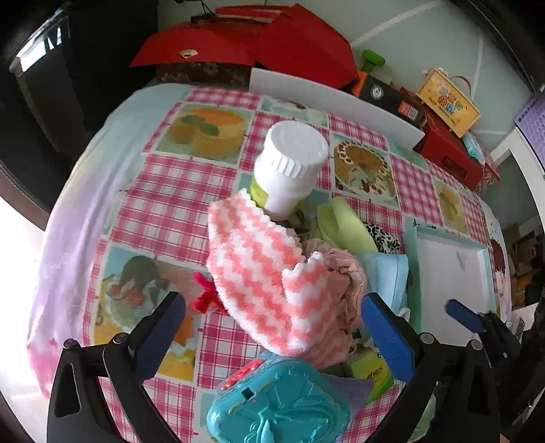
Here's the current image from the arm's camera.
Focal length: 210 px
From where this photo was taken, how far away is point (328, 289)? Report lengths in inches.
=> 6
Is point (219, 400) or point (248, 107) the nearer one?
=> point (219, 400)
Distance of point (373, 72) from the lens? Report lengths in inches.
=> 18
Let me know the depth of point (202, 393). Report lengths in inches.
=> 6
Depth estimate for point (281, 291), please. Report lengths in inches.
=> 6
